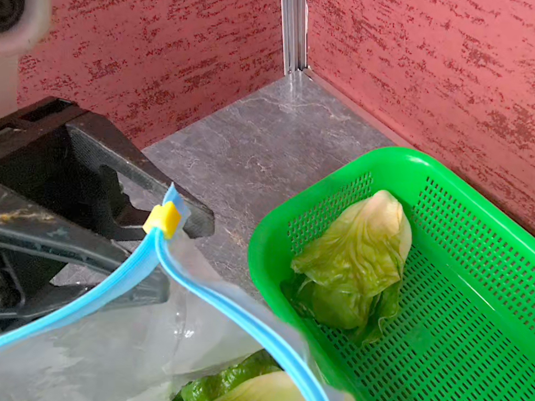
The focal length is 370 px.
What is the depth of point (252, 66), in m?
0.711
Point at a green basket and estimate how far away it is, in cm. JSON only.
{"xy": [513, 386], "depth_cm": 40.6}
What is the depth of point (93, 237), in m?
0.145
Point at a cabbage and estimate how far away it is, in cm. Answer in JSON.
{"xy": [342, 290], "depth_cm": 34.5}
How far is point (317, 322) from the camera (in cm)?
41.3
